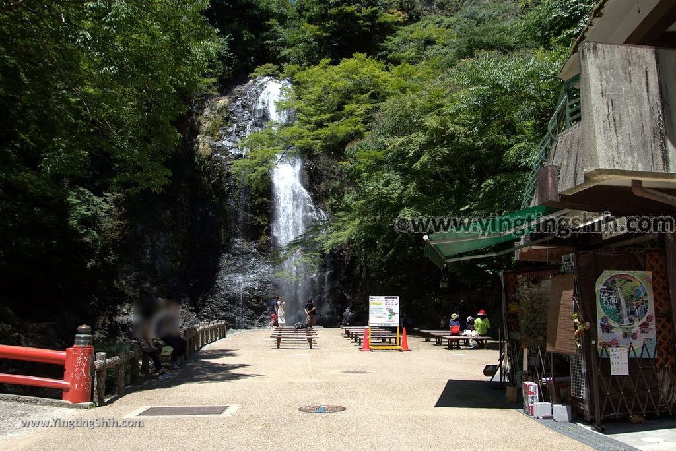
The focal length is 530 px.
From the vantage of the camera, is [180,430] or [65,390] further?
[65,390]

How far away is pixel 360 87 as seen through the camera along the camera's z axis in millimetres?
28984

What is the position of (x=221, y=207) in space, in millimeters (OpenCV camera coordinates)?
(-7088, -1104, 31953)

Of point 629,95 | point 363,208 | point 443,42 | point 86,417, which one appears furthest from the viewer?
point 443,42

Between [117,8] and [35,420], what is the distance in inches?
384

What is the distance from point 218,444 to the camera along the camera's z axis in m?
6.41

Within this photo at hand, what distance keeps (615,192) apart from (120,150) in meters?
12.1

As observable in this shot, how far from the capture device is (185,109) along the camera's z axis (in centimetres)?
1580

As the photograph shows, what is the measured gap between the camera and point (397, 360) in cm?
1495

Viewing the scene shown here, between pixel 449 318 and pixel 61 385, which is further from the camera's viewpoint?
pixel 449 318

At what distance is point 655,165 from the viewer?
5.98m

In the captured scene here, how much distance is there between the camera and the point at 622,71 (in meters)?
6.25

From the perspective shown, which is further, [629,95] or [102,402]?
[102,402]

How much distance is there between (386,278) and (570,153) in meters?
21.4

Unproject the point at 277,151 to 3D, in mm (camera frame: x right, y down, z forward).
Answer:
(-3251, -3961, 28266)

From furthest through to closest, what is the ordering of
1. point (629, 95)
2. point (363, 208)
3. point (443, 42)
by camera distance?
point (443, 42) > point (363, 208) > point (629, 95)

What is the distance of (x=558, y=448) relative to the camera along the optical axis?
624 centimetres

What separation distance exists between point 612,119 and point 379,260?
2178 centimetres

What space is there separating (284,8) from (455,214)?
29146mm

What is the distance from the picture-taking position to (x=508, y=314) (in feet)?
32.6

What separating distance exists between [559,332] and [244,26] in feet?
127

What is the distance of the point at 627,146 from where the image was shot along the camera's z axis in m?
5.98

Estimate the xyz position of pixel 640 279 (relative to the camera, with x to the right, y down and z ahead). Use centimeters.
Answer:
(424, 75, 736)
